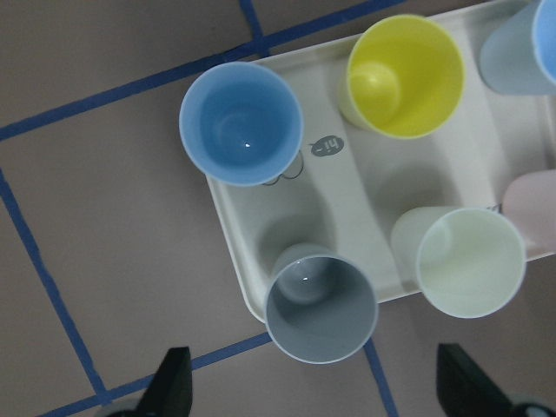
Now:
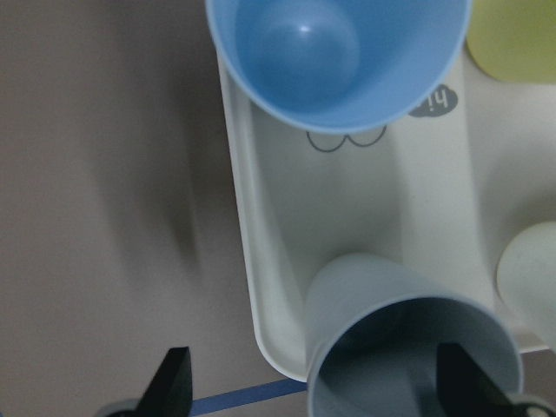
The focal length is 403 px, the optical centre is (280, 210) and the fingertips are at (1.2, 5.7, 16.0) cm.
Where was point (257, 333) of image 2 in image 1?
[246, 300]
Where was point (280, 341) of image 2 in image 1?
[260, 304]
